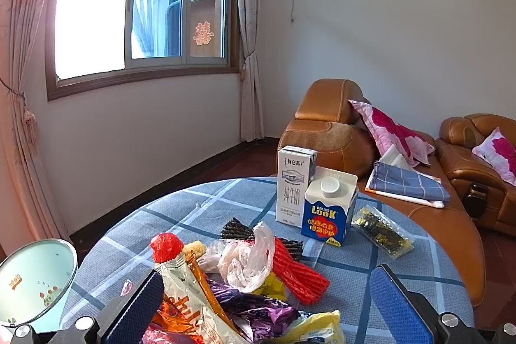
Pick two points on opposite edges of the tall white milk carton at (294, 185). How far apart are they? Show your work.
Real size ≈ 13.6 cm
Edge pixels: (292, 225), (297, 147)
Size in the image = √((297 - 292)² + (225 - 147)²) = 78 px
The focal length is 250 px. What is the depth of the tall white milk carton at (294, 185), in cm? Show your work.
Depth = focal length · real size / size in the image = 250 · 13.6 / 78 = 43.6 cm
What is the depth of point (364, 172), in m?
1.23
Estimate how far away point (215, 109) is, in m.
2.19
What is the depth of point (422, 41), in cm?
175.0
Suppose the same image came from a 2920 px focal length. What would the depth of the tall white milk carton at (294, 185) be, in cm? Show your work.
Depth = focal length · real size / size in the image = 2920 · 13.6 / 78 = 509.1 cm
